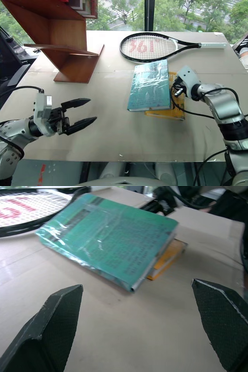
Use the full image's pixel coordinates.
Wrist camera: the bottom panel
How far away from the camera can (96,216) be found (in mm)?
292

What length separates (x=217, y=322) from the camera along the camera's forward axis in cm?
7.5

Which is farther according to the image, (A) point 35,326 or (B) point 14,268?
(B) point 14,268

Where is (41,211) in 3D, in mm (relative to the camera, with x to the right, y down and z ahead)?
(-201, -166, 379)

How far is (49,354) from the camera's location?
6.0 cm

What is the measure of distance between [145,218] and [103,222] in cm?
7.6

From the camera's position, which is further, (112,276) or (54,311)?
(112,276)

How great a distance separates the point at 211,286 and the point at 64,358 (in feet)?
0.264

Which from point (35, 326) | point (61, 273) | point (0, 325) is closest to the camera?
point (35, 326)

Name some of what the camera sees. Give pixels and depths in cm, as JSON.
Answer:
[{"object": "book", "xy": [111, 227], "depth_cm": 27.0}]

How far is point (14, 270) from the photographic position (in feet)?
0.773

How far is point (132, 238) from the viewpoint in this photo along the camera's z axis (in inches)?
9.92

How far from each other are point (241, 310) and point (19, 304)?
21.8cm

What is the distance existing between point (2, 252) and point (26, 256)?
44 millimetres

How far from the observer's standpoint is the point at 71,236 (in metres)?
0.273

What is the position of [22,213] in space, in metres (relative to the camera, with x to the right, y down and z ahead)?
(-0.234, -0.151, 0.357)

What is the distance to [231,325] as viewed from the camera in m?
0.066

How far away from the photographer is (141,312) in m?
0.195
